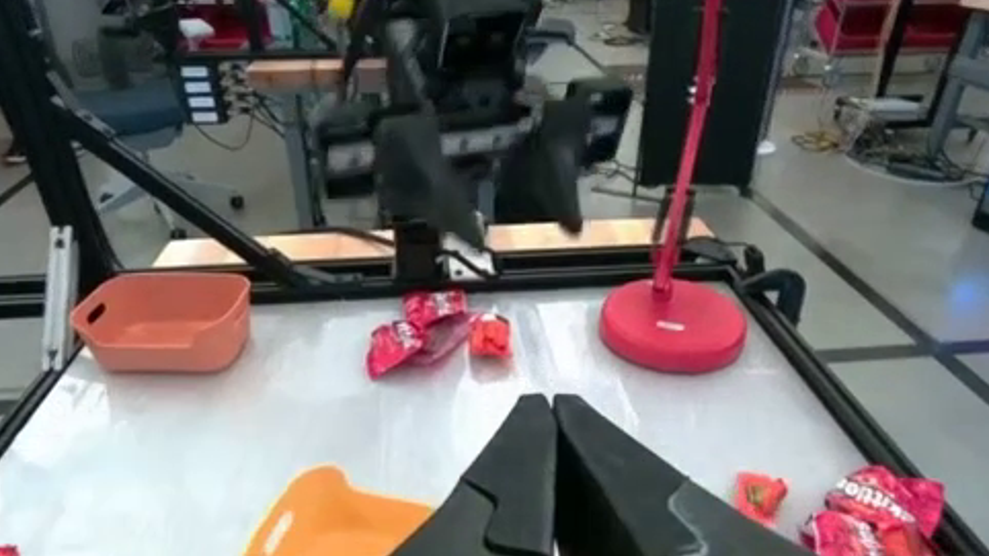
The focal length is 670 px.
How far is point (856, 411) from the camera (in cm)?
57.6
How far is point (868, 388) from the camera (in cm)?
199.5
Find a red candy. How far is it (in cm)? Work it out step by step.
Location: (431, 304)
Opposite edges: (405, 311), (464, 308)
Size in pixels = sqrt((464 - 405)^2 + (311 - 308)^2) = 59 px
Actual size: about 6.4 cm
Depth = focal length * actual size / size in pixels = 670 * 6.4 / 59 = 72.7 cm
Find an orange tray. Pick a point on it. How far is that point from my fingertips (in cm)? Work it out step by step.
Where the fingertips would meet: at (555, 435), depth: about 10.9 cm
Orange tray: at (161, 323), depth: about 70.0 cm
Forward = object depth - fingertip depth = 70.0 - 10.9 = 59.1 cm
Right of the fingertips: about -35.7 cm
Down from the fingertips: about -1.7 cm
Distance = sqrt(forward^2 + right^2 + down^2) = sqrt(59.1^2 + (-35.7)^2 + (-1.7)^2) = 69.1 cm
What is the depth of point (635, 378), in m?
0.64
